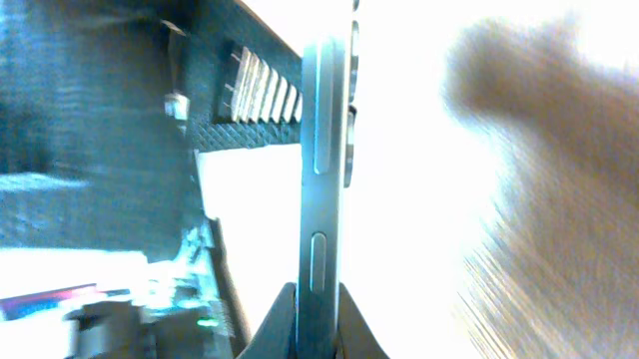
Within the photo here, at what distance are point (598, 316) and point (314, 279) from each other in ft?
0.304

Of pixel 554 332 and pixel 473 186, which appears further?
pixel 473 186

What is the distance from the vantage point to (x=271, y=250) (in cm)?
29.9

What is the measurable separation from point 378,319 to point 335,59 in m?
0.157

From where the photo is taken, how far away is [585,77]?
9.7 centimetres

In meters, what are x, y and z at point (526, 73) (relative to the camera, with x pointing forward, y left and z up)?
(0.111, -0.073, 0.036)

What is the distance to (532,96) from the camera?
11.0 centimetres

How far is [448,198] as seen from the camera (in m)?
0.138

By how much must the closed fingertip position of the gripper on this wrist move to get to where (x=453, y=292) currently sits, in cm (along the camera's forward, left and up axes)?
(4.3, -5.9, -1.4)

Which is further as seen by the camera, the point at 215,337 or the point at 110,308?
the point at 215,337

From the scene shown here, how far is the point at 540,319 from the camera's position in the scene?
10.9cm

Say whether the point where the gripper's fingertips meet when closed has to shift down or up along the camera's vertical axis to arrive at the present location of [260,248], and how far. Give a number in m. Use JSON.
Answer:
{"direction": "down", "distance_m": 0.035}

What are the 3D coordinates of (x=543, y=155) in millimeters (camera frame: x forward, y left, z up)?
(107, -76, 8)

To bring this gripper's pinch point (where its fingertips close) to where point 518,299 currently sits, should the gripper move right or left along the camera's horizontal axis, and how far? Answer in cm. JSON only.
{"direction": "right", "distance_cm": 7.3}

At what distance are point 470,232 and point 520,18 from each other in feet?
0.264

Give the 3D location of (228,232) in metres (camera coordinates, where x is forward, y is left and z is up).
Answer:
(0.408, 0.111, -0.069)

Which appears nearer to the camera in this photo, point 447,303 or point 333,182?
point 333,182

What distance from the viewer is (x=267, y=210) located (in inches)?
11.89

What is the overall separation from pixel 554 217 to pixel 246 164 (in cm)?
28.7

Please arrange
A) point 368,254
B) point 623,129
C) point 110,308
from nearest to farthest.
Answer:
1. point 623,129
2. point 368,254
3. point 110,308

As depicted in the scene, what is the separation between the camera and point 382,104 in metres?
0.170

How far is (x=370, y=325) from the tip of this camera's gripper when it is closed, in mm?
106

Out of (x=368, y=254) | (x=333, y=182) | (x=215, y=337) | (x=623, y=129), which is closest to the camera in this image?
(x=333, y=182)

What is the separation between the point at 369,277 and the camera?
0.183 meters

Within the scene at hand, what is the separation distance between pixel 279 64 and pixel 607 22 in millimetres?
102

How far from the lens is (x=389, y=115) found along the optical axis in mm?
166

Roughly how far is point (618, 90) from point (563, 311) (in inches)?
2.74
